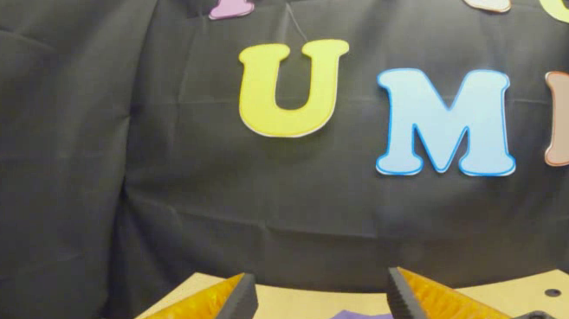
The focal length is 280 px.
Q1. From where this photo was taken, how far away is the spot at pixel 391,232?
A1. 71.6 cm

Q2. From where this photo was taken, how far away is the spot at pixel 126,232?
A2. 102.4 cm

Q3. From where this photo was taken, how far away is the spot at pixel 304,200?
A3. 80.8 cm

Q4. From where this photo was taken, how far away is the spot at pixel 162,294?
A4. 99.2 cm

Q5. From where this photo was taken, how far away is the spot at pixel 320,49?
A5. 84.0 cm

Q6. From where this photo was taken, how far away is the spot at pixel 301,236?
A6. 80.1 cm

